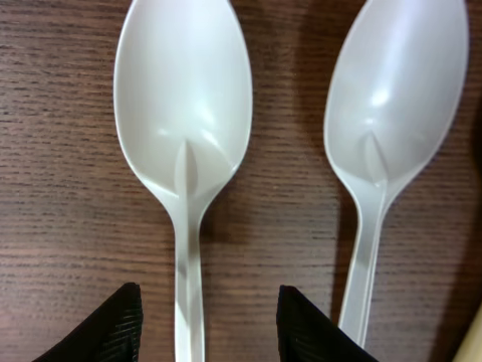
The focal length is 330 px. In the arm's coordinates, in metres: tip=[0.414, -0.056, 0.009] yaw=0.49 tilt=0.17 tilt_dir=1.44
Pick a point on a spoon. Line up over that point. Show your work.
Spoon: pixel (400, 69)
Where the gripper would land: (203, 267)
Gap right in the picture ≈ 0.050 m
Gap up in the picture ≈ 0.065 m
Picture right, in the arm's axes = (cos(yaw), sin(yaw)) = (cos(0.49), sin(0.49)) = (0.882, 0.471)
Picture up, in the arm's axes = (-sin(yaw), cos(yaw)) = (-0.471, 0.882)
Move = gap right × picture right + gap up × picture up = 0.050 × (0.882, 0.471) + 0.065 × (-0.471, 0.882) = (0.013, 0.081) m
Target = tip + move = (0.414, -0.056) + (0.013, 0.081) = (0.427, 0.025) m
Distance to move = √(0.013² + 0.081²) = 0.082 m
Lined up already (within 0.02 m)? 0.082 ≥ 0.02, so no
